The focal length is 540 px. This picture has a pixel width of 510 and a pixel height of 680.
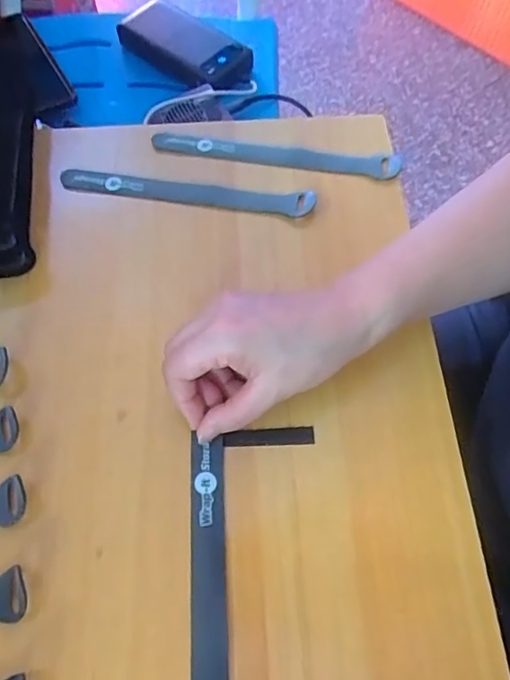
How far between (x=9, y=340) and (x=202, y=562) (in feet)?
0.66

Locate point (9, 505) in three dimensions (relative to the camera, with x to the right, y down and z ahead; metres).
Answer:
(-0.143, 0.096, 0.312)

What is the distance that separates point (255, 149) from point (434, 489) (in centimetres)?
29.6

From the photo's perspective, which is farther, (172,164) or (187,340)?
(172,164)

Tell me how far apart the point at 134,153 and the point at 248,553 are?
1.100 ft

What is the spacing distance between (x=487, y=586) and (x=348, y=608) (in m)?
0.08

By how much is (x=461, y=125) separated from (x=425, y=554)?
124.6 cm

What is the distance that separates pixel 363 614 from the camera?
0.29 metres

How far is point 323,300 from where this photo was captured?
314 millimetres

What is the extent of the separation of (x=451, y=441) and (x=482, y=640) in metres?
0.10

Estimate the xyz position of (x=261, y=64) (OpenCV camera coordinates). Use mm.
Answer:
(8, -337, 654)

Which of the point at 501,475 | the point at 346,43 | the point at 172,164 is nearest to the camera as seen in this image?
the point at 501,475

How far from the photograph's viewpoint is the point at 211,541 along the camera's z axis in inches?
11.92

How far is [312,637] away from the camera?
28.2 centimetres

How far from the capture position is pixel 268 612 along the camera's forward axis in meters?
0.29

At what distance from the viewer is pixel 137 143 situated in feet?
1.51

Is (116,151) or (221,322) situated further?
(116,151)

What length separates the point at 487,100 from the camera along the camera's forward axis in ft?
4.50

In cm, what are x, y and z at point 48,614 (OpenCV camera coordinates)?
(-11.1, 14.7, 28.8)

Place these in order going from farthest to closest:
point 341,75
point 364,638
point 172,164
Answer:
1. point 341,75
2. point 172,164
3. point 364,638

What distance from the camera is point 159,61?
0.68 m

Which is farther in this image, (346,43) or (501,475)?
(346,43)

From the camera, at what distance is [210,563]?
29.7 cm
